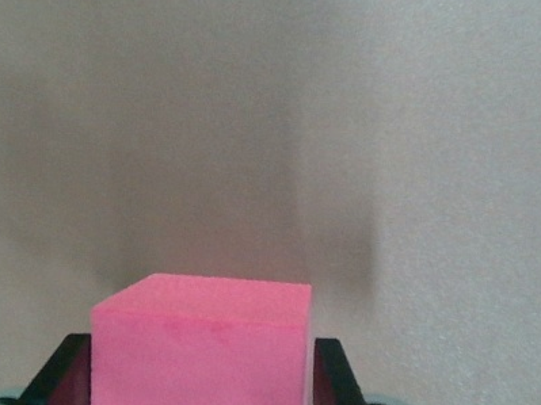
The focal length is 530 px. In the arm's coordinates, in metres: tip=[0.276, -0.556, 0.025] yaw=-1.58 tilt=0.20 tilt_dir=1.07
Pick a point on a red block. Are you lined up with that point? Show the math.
Red block: at (201, 389)
Where the gripper would land: (203, 376)
Offset right in the picture ≈ 0.004 m
Offset up in the picture ≈ 0.004 m
Picture right, in the arm's axes = (cos(yaw), sin(yaw)) = (cos(-1.58), sin(-1.58)) = (-0.009, -1.000)
Picture up, in the arm's axes = (-sin(yaw), cos(yaw)) = (1.000, -0.009)
Move = offset right × picture right + offset up × picture up = 0.004 × (-0.009, -1.000) + 0.004 × (1.000, -0.009) = (0.004, -0.004) m
New position = tip + move = (0.276, -0.556) + (0.004, -0.004) = (0.280, -0.560) m
Length of the move = √(0.004² + (-0.004)²) = 0.006 m
Lined up (within 0.02 m)? 0.006 < 0.02, so yes
